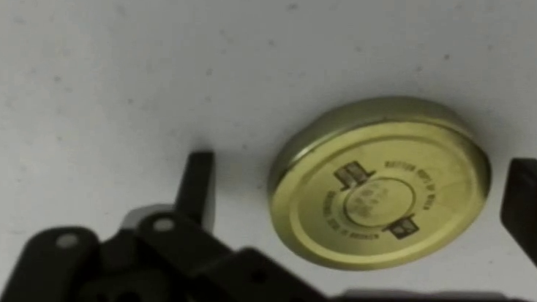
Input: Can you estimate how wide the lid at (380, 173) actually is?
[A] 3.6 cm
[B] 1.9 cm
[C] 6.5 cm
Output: C
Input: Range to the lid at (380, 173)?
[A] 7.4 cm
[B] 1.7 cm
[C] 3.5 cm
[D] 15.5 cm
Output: D
